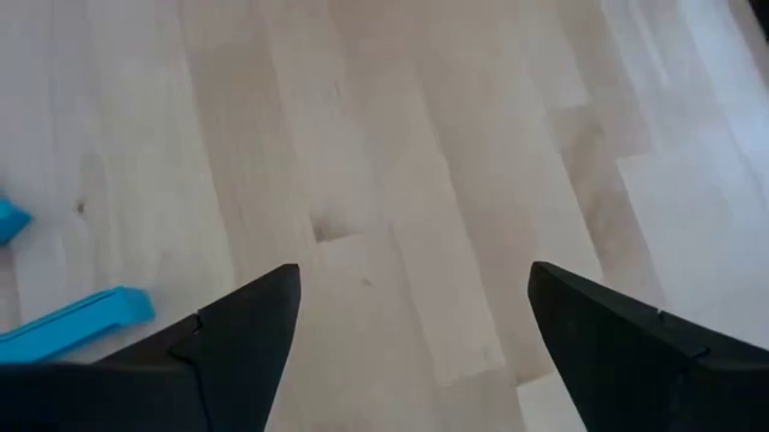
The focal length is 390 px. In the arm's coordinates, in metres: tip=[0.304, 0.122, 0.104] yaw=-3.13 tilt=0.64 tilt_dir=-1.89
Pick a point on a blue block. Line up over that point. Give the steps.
Blue block: pixel (118, 307)
Where the gripper would land: (352, 295)
Error right in the image: about -0.105 m
Error up in the image: about -0.009 m
Image right, in the arm's axes = (cos(yaw), sin(yaw)) = (cos(-3.13), sin(-3.13)) = (-1.000, -0.012)
Image up, in the arm's axes = (-sin(yaw), cos(yaw)) = (0.012, -1.000)
Move = error right * image right + error up * image up = -0.105 * (-1.000, -0.012) + (-0.009) * (0.012, -1.000) = (0.105, 0.010) m
Goal = tip + move = (0.304, 0.122) + (0.105, 0.010) = (0.409, 0.132) m
Length of the move = sqrt(0.105^2 + 0.010^2) = 0.105 m
Lined up before the move (within 0.02 m)? 0.105 >= 0.02, so no
